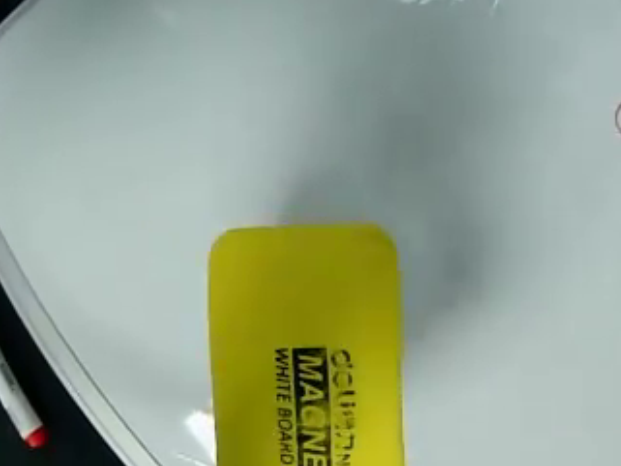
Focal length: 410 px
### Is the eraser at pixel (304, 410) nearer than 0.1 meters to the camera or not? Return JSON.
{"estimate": true}

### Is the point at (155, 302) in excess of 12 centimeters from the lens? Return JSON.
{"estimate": true}

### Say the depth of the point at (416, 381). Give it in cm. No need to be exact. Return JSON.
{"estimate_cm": 18}

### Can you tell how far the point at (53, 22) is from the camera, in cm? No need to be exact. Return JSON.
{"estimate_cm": 20}

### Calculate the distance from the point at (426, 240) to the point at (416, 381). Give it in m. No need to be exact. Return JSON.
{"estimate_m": 0.07}

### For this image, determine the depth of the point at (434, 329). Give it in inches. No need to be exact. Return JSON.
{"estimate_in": 7}

